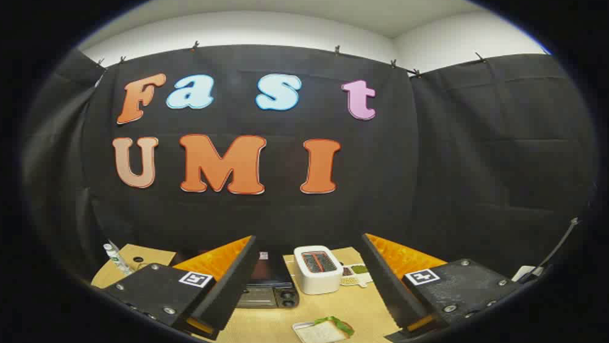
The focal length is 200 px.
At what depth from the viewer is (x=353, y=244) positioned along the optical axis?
35.47 inches

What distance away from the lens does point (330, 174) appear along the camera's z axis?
85.6cm

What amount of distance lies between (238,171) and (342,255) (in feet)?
2.032

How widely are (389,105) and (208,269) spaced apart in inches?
41.85

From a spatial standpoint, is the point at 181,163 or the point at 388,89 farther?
the point at 388,89

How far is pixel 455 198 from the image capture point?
2.490ft

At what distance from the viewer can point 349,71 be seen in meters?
0.852

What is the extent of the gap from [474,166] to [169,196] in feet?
4.495

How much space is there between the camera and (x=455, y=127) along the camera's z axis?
75.2 cm

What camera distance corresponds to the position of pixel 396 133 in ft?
3.024

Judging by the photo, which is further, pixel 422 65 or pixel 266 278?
pixel 422 65

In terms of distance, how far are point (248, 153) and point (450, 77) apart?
110.0 centimetres

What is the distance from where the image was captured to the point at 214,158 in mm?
749

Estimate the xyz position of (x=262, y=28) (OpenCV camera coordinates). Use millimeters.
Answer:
(-391, -1462, 1317)

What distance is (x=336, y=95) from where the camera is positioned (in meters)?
0.840

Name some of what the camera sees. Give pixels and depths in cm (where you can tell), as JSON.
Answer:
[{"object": "toaster oven", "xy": [269, 290], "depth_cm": 41.1}, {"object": "small bottle", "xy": [115, 256]}, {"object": "table", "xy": [353, 309], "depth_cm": 46.8}, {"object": "white pop-up toaster", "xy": [317, 269], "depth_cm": 55.4}, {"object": "small metal tray", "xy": [296, 328]}]

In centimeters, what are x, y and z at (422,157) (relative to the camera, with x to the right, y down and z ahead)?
(64.0, -8.4, 94.7)

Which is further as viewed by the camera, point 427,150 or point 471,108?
point 427,150
